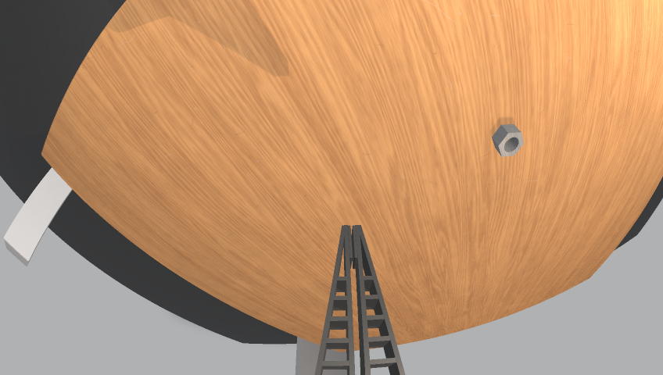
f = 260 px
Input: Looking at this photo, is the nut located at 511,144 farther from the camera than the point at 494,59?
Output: yes
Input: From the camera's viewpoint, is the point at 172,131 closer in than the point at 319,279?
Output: yes
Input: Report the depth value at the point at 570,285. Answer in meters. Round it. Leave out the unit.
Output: 0.58
